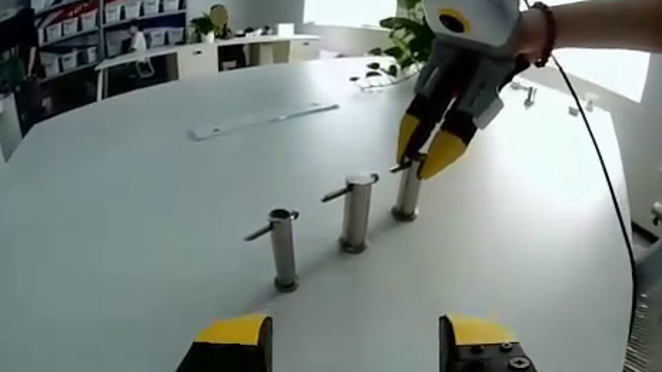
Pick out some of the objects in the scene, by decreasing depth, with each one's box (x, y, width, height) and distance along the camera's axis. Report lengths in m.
- white storage bin: [167, 29, 17, 17]; 3.897 m
- white storage bin: [148, 29, 18, 18]; 3.688 m
- white storage bin: [123, 1, 18, 19]; 3.180 m
- white desk: [96, 34, 224, 66]; 2.350 m
- metal pin: [391, 154, 34, 67]; 0.284 m
- metal pin: [321, 174, 59, 80]; 0.216 m
- metal pin: [245, 208, 55, 84]; 0.174 m

